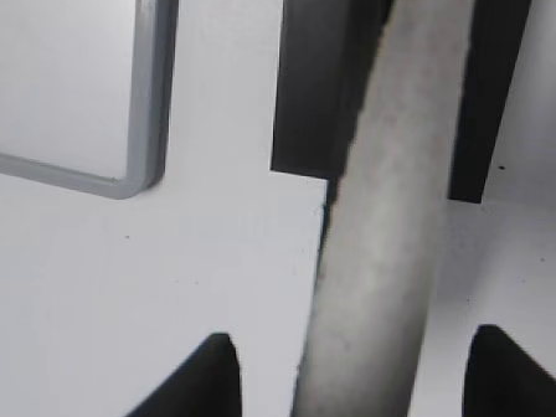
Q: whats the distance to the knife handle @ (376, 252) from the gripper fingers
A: Around 4.7 centimetres.
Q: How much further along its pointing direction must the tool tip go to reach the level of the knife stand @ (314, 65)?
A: Around 11.3 centimetres.
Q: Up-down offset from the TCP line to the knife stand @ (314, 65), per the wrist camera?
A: 4.6 centimetres up.
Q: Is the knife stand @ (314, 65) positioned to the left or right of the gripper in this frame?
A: Left.
